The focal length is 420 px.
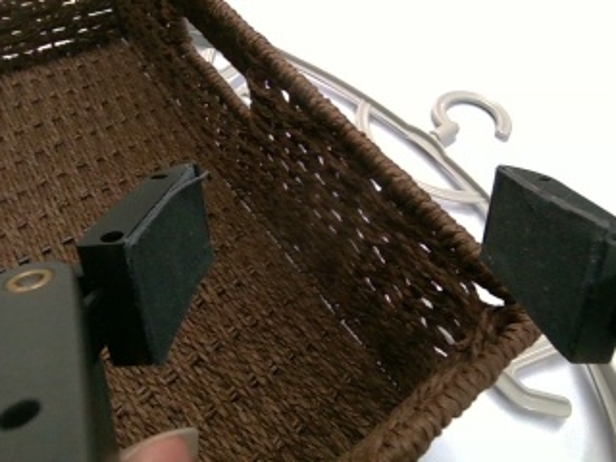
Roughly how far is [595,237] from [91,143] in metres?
0.300

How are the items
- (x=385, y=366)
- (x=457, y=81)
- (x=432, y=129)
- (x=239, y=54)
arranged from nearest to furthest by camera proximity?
1. (x=239, y=54)
2. (x=385, y=366)
3. (x=432, y=129)
4. (x=457, y=81)

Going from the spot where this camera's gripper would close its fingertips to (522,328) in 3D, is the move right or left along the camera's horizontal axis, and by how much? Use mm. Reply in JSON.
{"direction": "right", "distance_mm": 46}

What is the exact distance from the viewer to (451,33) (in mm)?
405

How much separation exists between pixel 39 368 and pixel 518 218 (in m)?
0.094

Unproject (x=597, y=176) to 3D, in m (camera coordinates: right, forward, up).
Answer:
(0.222, 0.309, 0.042)

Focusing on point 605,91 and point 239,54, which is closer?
point 239,54

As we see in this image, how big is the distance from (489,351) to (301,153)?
112 millimetres

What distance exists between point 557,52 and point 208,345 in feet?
1.382

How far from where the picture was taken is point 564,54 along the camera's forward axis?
1.314 feet

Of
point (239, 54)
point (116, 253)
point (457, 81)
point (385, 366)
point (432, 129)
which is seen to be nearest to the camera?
point (116, 253)

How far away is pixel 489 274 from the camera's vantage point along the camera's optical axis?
0.112m

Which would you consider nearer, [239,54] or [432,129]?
[239,54]

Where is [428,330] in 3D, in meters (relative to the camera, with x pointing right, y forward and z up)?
(0.046, 0.157, -0.038)

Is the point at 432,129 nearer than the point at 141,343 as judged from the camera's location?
No

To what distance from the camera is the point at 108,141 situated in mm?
290

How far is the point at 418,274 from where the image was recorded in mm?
143

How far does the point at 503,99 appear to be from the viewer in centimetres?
35.3

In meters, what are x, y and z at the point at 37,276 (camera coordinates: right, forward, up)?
(-0.049, 0.077, -0.008)

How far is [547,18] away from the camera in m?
0.439

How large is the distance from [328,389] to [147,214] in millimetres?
154

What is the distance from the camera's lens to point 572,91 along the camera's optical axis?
36.8 cm

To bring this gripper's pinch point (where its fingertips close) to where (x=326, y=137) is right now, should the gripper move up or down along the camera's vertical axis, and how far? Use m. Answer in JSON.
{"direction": "up", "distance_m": 0.030}

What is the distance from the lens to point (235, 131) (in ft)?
0.772

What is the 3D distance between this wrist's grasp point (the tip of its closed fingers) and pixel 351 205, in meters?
0.058

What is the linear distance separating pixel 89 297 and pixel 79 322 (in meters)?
0.012

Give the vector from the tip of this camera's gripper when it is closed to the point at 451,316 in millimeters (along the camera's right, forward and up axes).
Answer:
(40, 33, -34)
